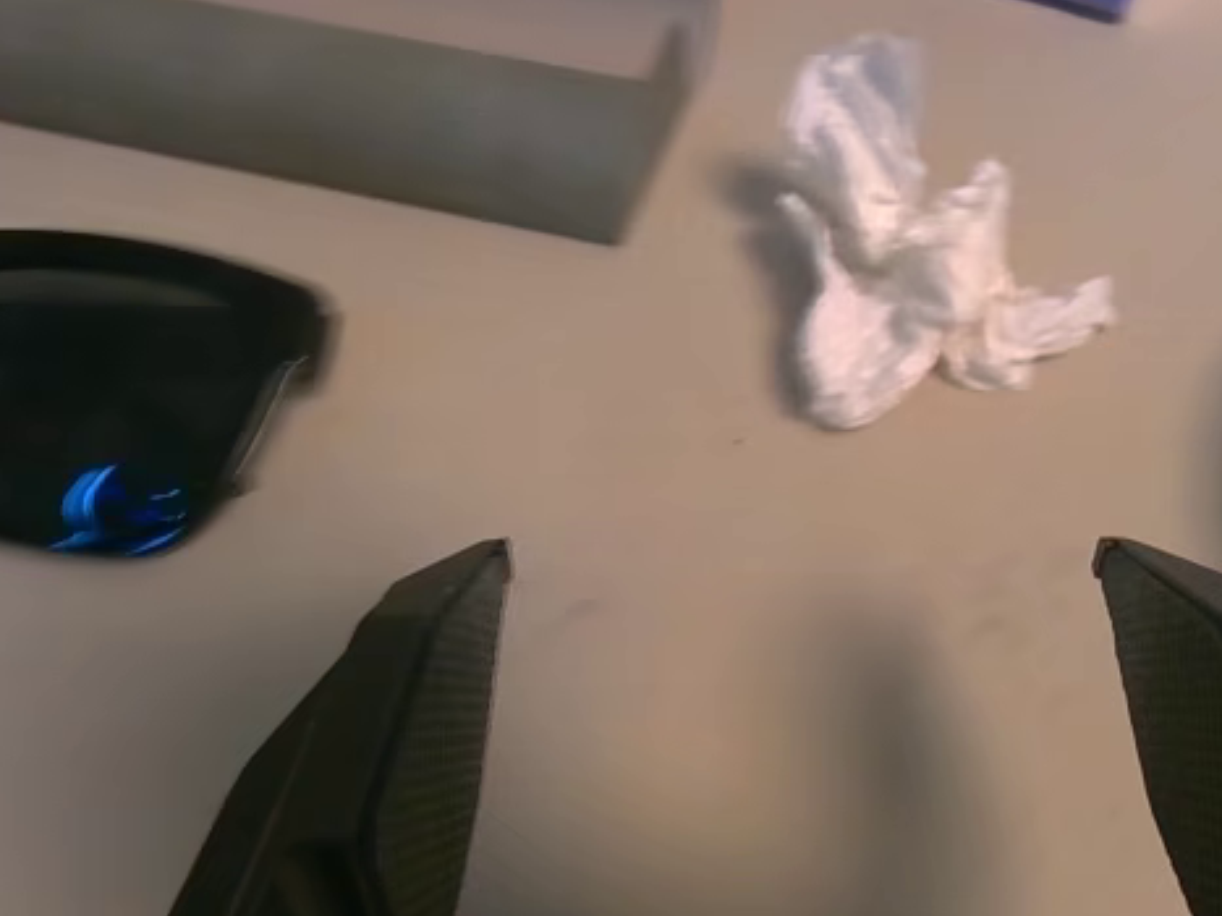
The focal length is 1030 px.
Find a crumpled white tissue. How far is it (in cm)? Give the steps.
Pixel: (914, 281)
Opposite edges: (883, 38), (969, 388)
Span in the image = sqrt((969 - 883)^2 + (388 - 38)^2) = 360 px
Actual span ≈ 7.3 cm
Depth = focal length * actual span / span in the image = 1030 * 7.3 / 360 = 20.9 cm
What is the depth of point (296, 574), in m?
0.177
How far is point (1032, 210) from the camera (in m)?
0.246
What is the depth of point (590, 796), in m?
0.157
